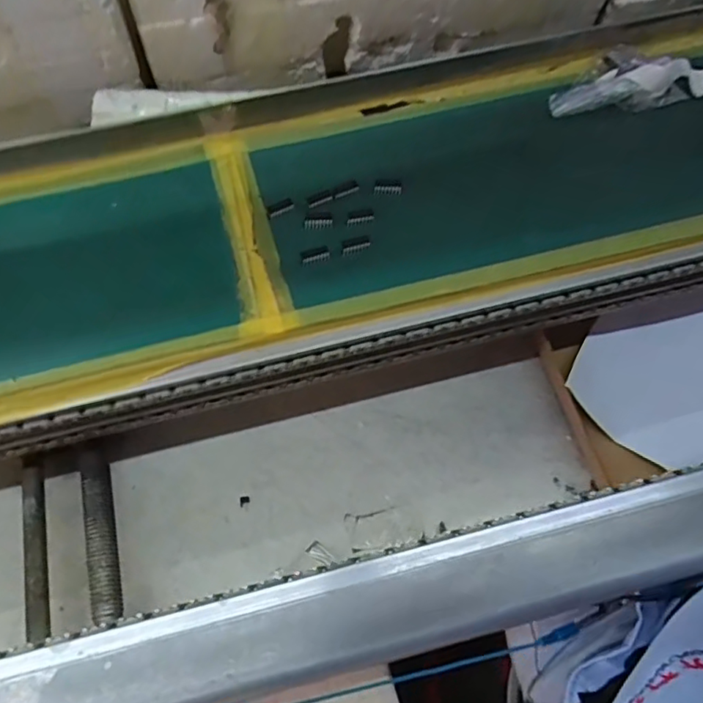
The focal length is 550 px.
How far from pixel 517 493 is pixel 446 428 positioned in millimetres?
71

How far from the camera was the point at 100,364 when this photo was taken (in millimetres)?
326

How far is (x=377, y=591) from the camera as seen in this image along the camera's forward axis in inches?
11.12

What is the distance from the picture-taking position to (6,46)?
45.2 centimetres

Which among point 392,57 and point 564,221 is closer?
point 564,221

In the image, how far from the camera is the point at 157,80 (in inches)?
20.95

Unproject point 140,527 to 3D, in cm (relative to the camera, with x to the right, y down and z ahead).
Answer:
(-15.8, 13.2, 40.0)

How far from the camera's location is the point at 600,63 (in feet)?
1.510

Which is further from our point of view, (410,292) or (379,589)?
(410,292)

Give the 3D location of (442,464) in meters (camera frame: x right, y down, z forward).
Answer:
(0.070, 0.088, 0.435)

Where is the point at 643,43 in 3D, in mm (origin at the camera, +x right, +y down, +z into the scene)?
(238, -251, 485)

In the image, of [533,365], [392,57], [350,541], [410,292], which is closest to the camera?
[410,292]

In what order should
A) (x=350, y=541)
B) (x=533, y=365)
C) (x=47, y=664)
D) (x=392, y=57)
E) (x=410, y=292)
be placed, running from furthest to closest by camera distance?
1. (x=392, y=57)
2. (x=533, y=365)
3. (x=350, y=541)
4. (x=410, y=292)
5. (x=47, y=664)

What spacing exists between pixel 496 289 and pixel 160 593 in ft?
1.019

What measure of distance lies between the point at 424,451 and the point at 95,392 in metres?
0.246

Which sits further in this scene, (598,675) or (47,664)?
(598,675)

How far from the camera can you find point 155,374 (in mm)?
334

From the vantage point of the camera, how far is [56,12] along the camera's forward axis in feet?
1.448

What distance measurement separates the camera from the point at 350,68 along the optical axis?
0.579 m

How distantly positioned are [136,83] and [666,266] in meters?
0.478

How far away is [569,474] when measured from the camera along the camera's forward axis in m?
0.433

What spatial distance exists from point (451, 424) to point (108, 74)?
1.429ft

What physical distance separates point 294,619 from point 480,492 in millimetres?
199
